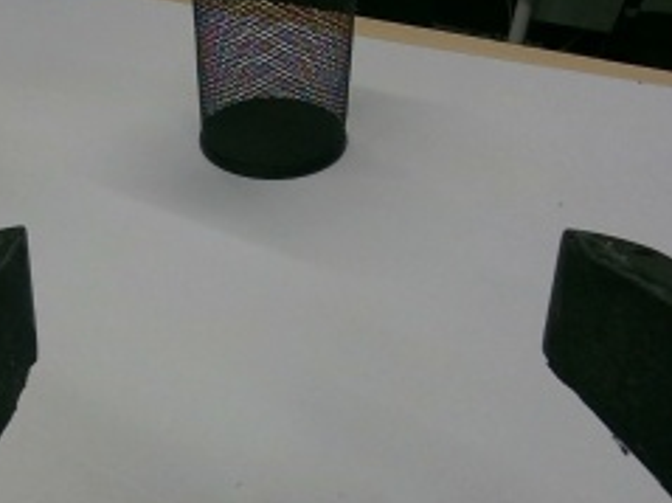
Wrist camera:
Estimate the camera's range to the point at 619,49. 1.063 m.
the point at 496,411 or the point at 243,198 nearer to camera The point at 496,411.
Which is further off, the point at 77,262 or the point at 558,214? The point at 558,214.
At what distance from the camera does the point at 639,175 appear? 0.338 m.
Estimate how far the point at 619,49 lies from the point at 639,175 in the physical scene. 0.838 m.
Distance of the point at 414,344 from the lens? 0.238 m.
